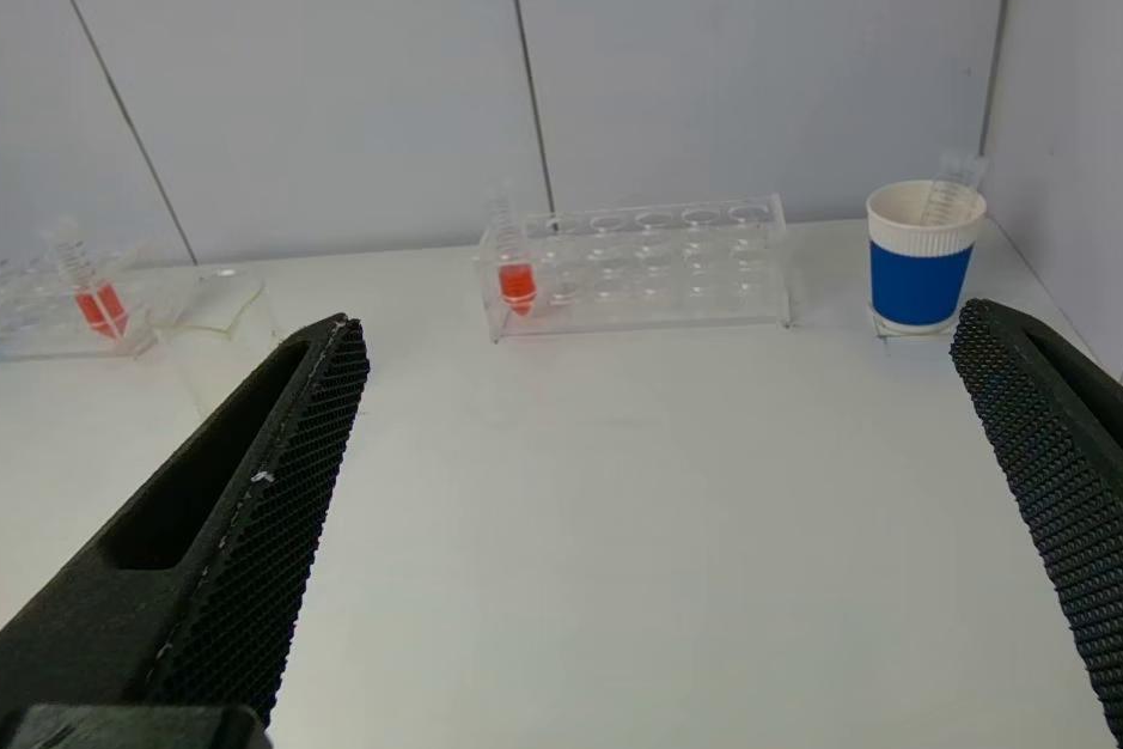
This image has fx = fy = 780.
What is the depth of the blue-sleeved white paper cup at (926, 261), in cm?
55.9
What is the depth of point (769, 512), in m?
0.444
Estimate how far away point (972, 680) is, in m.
0.349
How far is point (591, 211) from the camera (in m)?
0.766
